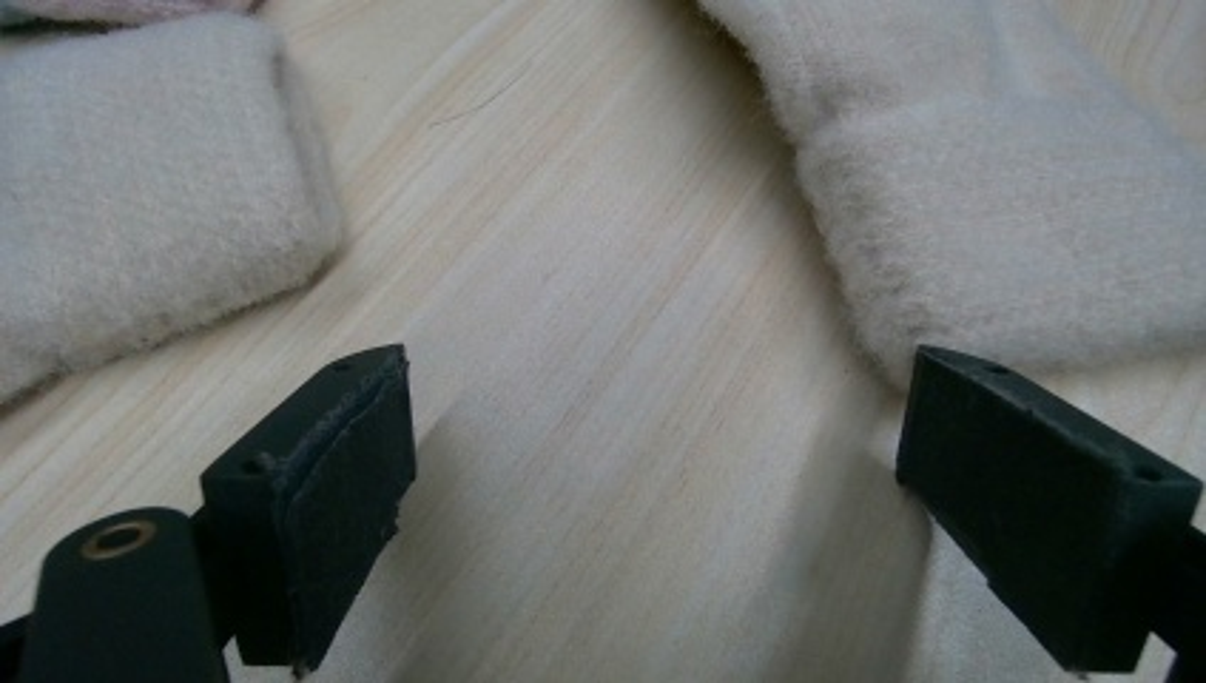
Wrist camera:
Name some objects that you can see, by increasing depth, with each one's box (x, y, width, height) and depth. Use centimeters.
- beige knit sock: [703, 0, 503, 387], 10.9 cm
- beige knit sock: [0, 14, 341, 387], 11.4 cm

